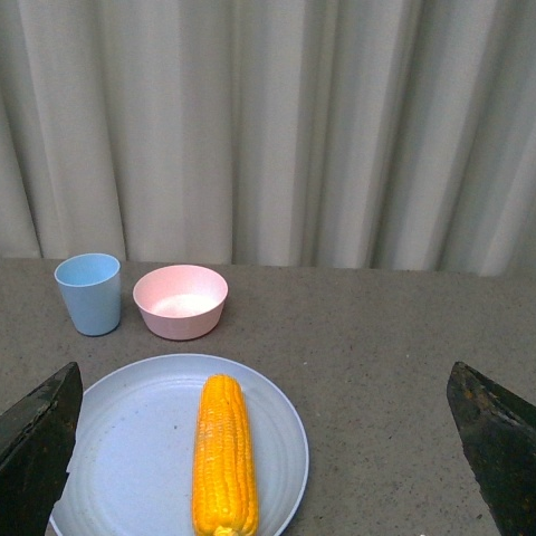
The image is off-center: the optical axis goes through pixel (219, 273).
Please determine the vector pointing from the gripper's fingertips to the corn, with components in cm along the camera axes (x right, y down, z forward).
=> -0.4, 13.8, 21.7
